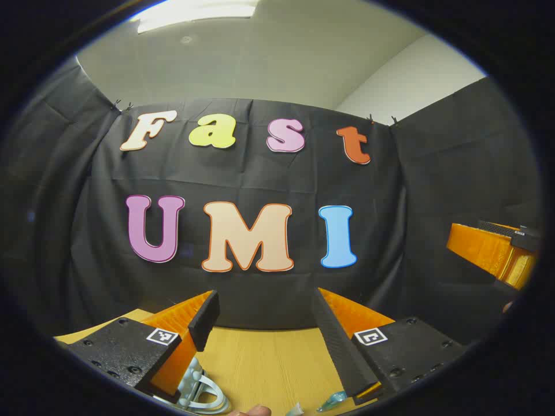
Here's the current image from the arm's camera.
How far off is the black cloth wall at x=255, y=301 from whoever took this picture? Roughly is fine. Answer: 63 cm.
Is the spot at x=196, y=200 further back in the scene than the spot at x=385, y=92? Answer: No.
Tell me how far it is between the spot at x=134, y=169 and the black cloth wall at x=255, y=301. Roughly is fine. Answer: 88 cm.
